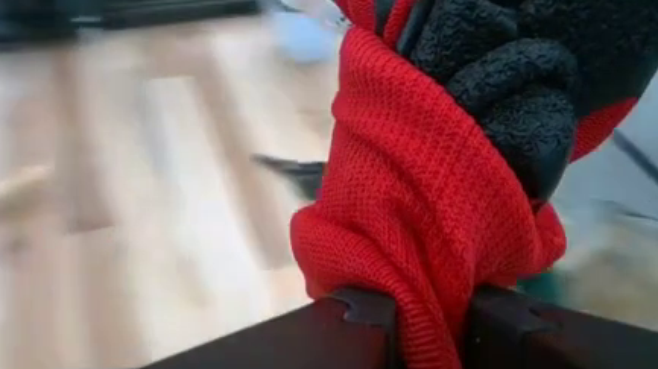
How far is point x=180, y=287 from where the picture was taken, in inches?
14.7

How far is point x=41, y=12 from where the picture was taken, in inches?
21.8

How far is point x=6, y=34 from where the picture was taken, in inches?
21.5

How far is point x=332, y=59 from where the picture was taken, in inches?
23.1

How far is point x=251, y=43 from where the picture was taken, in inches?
23.6

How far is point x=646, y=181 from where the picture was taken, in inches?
67.9

